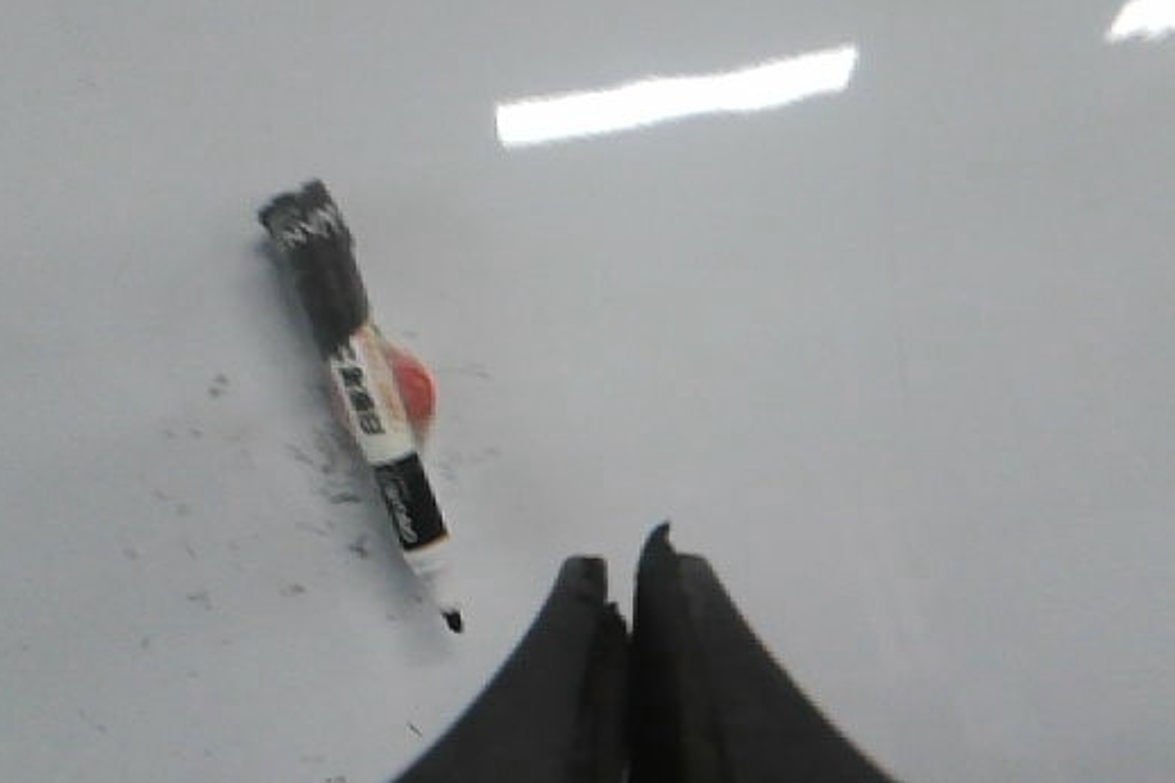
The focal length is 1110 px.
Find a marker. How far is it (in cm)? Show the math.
Location: (305, 223)
Opposite edges: (290, 193), (448, 560)
Apparent span = sqrt((448 - 290)^2 + (560 - 193)^2) = 400 px
Real span: about 11.6 cm
Distance from the camera = focal length * real span / apparent span = 1110 * 11.6 / 400 = 32.2 cm
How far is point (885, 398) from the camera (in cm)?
37.9
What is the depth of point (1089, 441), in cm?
39.5
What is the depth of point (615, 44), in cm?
34.3
